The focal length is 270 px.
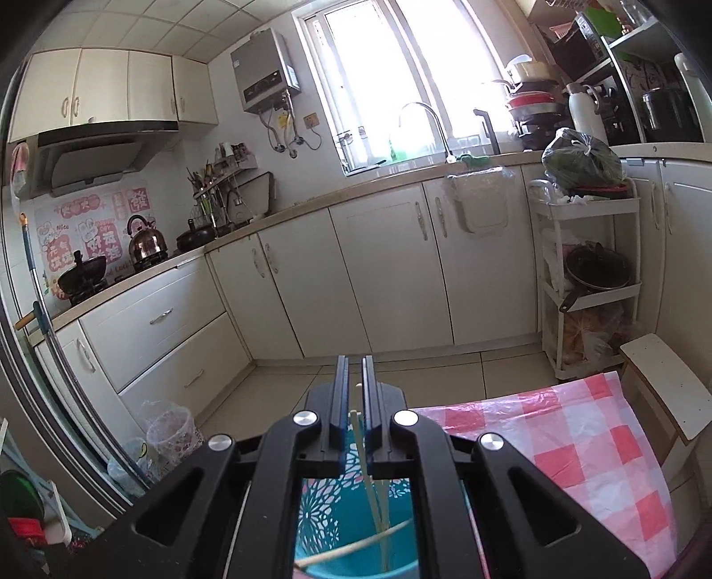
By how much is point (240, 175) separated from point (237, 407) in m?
1.441

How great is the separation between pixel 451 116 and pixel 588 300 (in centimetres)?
121.1

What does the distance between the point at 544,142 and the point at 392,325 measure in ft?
3.710

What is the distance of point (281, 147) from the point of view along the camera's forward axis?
58.25 inches

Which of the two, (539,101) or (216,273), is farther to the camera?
(216,273)

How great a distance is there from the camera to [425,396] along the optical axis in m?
0.976

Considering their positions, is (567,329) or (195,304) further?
(195,304)

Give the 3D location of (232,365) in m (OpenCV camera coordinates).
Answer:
(-0.678, 0.372, 1.360)

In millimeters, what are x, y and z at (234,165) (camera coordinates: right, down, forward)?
(-781, -854, 1484)

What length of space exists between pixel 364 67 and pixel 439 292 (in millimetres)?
1405

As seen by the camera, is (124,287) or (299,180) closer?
(124,287)

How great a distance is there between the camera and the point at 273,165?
1.550 metres

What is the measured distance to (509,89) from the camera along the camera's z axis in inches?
36.75

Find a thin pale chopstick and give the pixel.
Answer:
(369,490)

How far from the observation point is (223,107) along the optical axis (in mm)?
1447

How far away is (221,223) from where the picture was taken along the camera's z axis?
1.639 metres

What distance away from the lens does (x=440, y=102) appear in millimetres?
1207

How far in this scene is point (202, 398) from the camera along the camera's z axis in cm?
112.5
